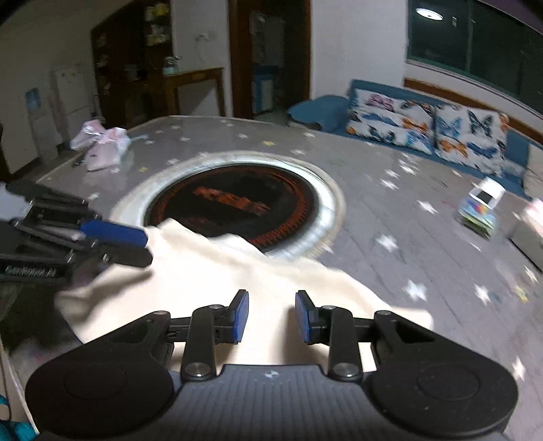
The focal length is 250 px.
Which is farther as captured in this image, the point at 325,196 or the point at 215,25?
the point at 215,25

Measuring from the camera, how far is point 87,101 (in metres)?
2.90

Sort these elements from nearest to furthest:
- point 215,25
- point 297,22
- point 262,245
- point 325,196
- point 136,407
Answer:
point 136,407 < point 262,245 < point 325,196 < point 215,25 < point 297,22

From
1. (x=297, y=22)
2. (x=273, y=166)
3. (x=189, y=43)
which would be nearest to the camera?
(x=273, y=166)

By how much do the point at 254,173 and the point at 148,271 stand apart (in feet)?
0.77

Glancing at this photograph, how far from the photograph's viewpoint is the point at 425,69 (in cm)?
162.0

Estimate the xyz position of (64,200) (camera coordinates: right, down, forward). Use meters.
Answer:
(-0.175, -0.029, 0.159)

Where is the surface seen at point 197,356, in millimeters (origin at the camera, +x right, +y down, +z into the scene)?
(-20, 33, 61)

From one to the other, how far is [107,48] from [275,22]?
275.9cm

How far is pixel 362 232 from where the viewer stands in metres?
0.27

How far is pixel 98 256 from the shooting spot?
137 millimetres

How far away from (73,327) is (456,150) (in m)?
1.98

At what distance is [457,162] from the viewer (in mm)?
1312

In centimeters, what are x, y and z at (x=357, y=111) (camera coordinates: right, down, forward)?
(62.1, -88.5, 157.9)

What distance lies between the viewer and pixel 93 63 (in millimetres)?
2701

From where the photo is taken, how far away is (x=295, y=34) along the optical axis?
9.256 feet

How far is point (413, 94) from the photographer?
144.9cm

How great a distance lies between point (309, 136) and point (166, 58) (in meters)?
2.74

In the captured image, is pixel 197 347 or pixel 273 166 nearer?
pixel 197 347

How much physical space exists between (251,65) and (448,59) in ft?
6.98

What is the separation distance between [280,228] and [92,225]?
0.20 metres

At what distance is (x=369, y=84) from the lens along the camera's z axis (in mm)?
1589

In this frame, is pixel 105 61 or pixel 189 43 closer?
pixel 189 43
